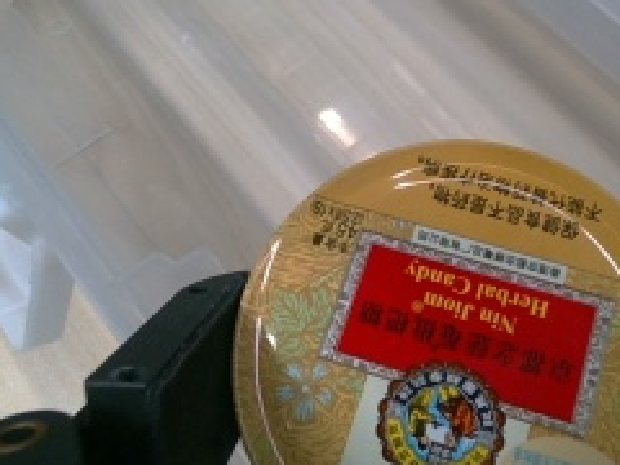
Q: The point at <83, 306> — depth?
A: ~23.0 cm
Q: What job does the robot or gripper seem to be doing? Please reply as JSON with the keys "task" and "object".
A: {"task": "handling an item above or beside a clear plastic container", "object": "round tin"}
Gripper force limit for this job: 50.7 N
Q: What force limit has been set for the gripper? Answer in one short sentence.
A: The gripper force limit is set to 50.7 N.
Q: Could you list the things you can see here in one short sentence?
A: I can see a round gold tin with a red label, clear plastic containers, a black gripper part and a light wood-toned surface.
Q: Tell me the distance from the viewpoint to the round gold candy tin @ <466, 352>.
A: ~7.5 cm
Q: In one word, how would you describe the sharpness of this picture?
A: Soft
Q: What's the as-the-crow-flies distance from the point at <401, 306> to the round gold candy tin @ <466, 352>?
A: ~1.1 cm
